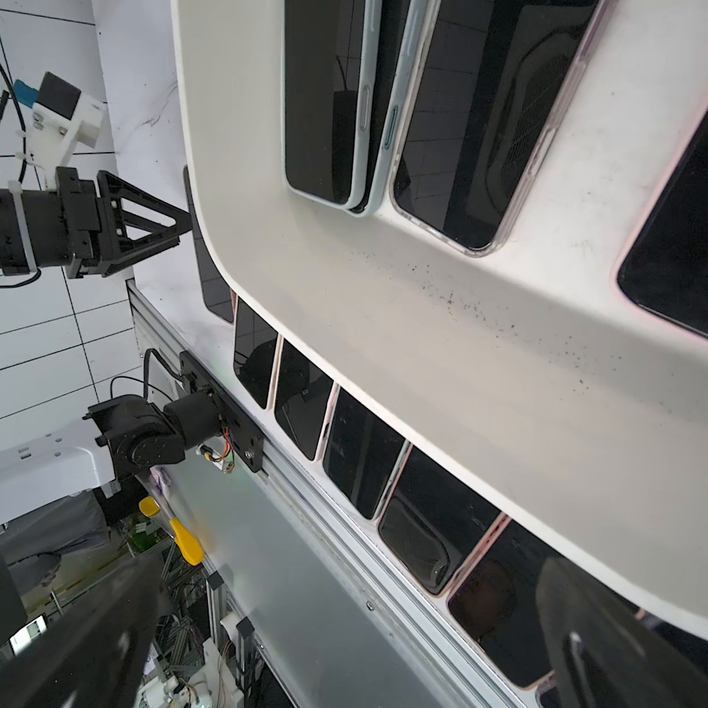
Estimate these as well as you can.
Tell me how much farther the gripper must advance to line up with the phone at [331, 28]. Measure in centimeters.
Ignoring sideways offset, the phone at [331, 28] is ahead of the fingertips along the gripper's axis by 21.3 cm.
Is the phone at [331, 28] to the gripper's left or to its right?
For alignment with the phone at [331, 28], the direction of travel is left.
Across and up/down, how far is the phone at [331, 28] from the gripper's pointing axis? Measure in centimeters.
The sideways and vertical offset from the gripper's axis to the phone at [331, 28] is 1.3 cm left and 14.2 cm up.
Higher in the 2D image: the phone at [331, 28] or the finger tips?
In the 2D image, the phone at [331, 28] appears higher than the finger tips.
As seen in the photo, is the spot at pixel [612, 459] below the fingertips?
No.
